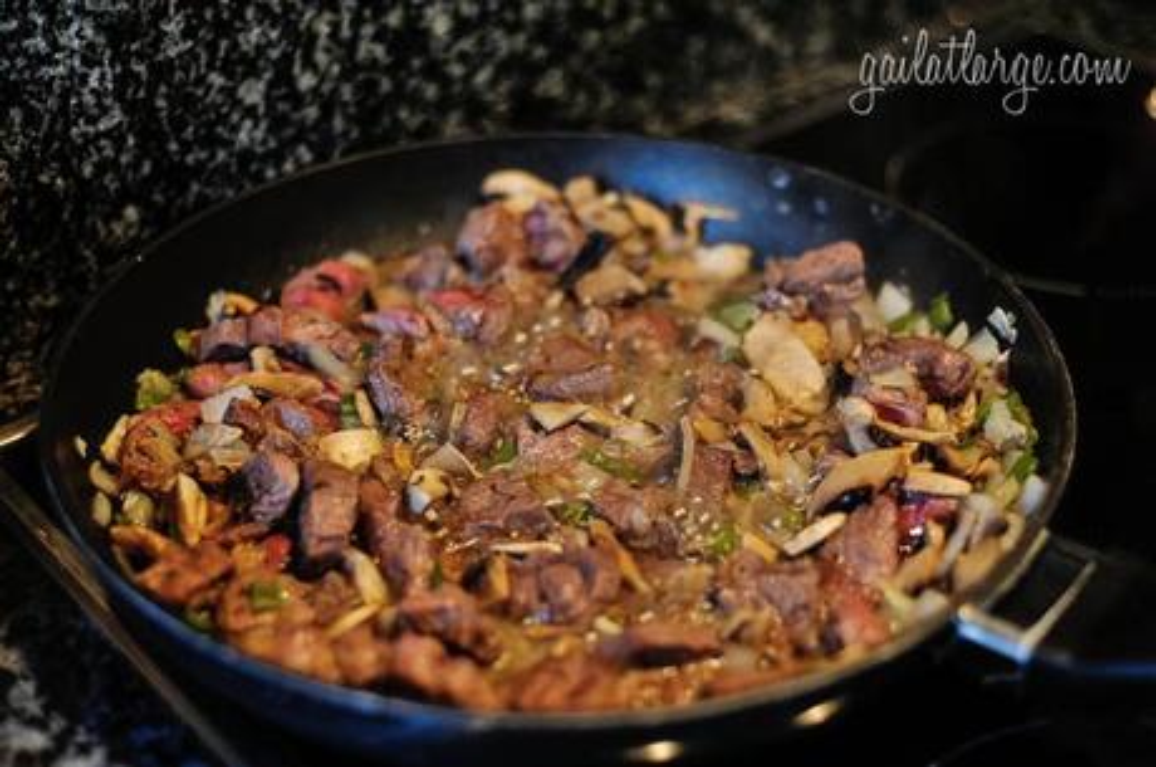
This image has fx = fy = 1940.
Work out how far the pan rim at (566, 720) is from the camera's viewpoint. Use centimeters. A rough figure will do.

47 cm

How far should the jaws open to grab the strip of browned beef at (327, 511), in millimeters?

15 mm

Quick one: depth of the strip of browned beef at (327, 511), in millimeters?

547 mm

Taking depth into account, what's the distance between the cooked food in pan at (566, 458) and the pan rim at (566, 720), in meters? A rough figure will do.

0.13 m

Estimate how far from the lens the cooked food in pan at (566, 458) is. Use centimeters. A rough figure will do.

59 cm

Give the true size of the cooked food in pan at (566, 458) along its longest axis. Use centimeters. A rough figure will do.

28 cm

